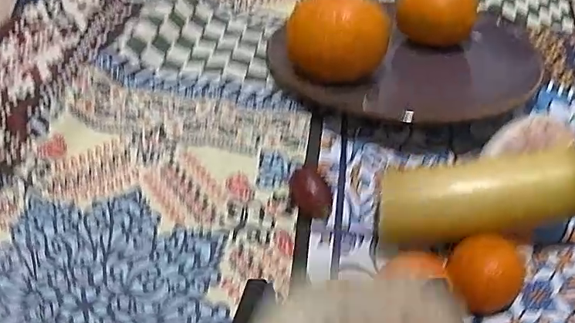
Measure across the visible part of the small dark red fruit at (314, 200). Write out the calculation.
Physical span ≈ 2.8 cm
Opposite edges: (296, 169), (325, 218)
Span in pixels = √((325 - 296)² + (218 - 169)²) = 57 px
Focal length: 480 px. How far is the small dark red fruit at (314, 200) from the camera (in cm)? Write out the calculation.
Depth = focal length · physical span / span in pixels = 480 · 2.8 / 57 = 23.6 cm
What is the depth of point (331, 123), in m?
0.28
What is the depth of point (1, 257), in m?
0.17
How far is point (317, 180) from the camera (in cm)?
23.5
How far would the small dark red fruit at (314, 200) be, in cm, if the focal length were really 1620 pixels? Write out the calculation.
Depth = focal length · physical span / span in pixels = 1620 · 2.8 / 57 = 79.6 cm
